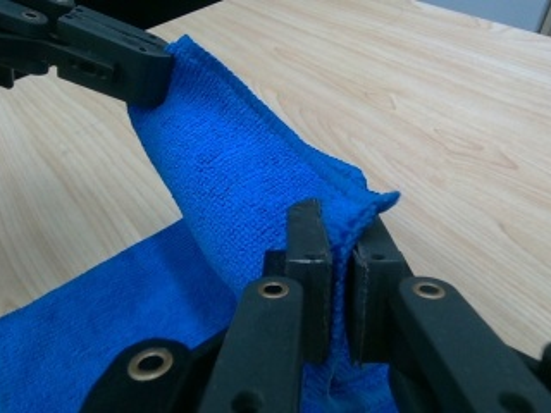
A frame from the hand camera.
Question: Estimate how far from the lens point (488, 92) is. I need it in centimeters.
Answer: Approximately 29.0 centimeters.

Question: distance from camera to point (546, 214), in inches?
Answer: Approximately 8.1 inches.

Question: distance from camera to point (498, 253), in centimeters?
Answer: Approximately 19.4 centimeters.

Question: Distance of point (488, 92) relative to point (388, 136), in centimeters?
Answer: Approximately 10.0 centimeters.

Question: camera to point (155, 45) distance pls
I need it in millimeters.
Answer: Approximately 151 millimeters.

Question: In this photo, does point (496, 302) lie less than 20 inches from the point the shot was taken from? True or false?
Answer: True.

